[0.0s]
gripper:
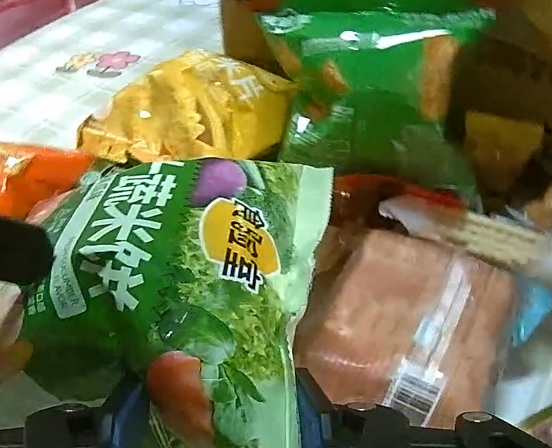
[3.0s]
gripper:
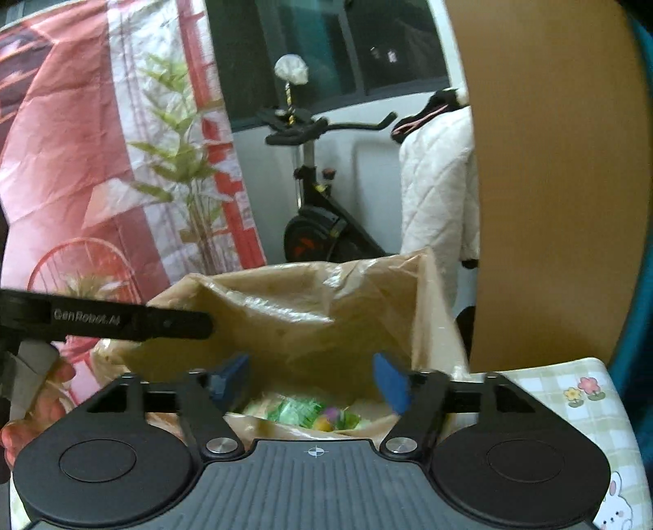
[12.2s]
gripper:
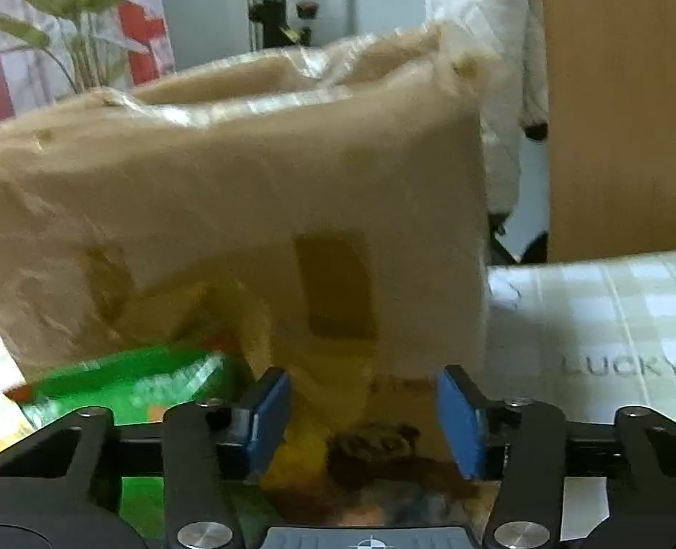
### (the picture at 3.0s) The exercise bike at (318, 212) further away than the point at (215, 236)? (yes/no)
yes

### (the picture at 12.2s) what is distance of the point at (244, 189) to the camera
8.2 in

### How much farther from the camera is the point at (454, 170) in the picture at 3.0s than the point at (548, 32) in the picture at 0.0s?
15.2 in

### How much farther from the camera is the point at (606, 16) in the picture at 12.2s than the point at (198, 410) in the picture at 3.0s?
17.4 in

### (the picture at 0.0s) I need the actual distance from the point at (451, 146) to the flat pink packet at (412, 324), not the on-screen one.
3.7 in

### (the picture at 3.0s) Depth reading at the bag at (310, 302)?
13.8 in

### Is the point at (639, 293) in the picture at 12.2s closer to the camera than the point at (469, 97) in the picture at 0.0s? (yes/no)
no

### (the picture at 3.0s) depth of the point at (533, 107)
13.0 in

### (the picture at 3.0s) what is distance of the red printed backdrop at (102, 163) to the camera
31.3 in

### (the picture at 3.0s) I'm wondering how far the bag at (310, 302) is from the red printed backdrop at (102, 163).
36.8 in

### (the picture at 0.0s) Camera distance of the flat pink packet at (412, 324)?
8.7 in

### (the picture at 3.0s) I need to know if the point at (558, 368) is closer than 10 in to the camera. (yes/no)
no

